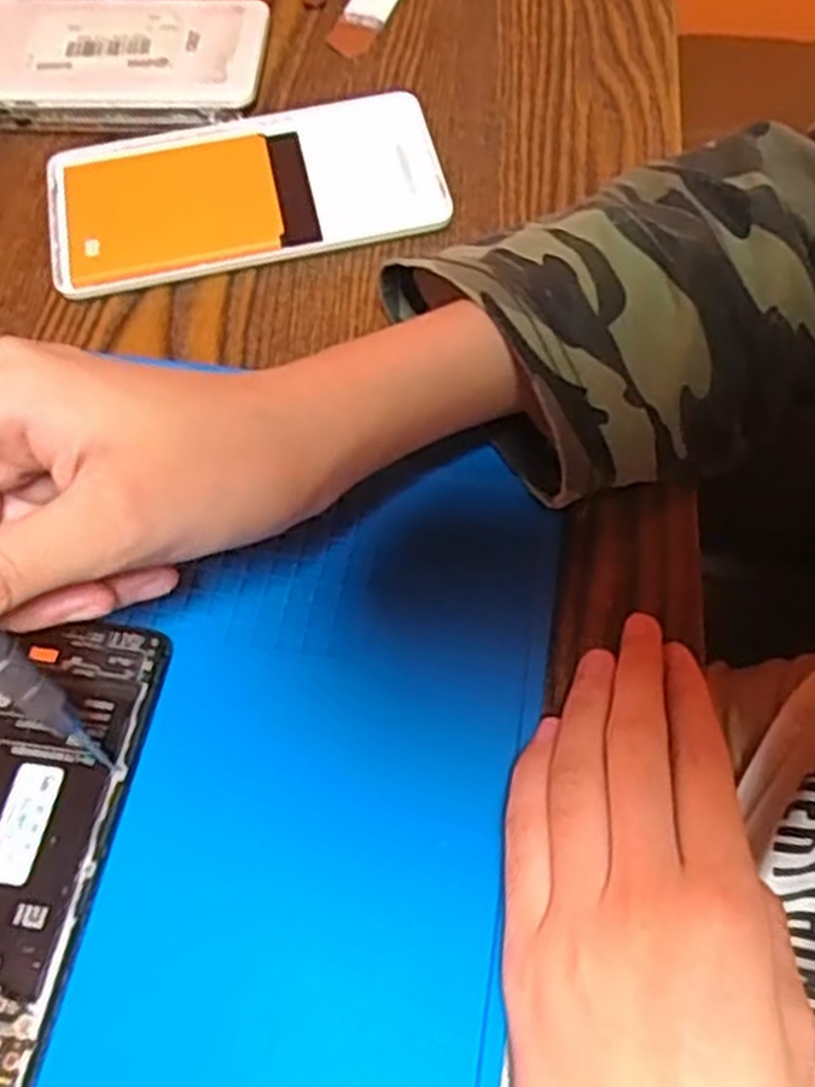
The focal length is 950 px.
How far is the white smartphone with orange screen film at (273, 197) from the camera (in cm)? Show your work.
Opposite edges: (47, 232), (440, 161)
Physical span ≈ 15.8 cm
Apparent span = √((440 − 47)² + (232 − 161)²) = 399 px
Distance = focal length × physical span / apparent span = 950 × 15.8 / 399 = 37.6 cm
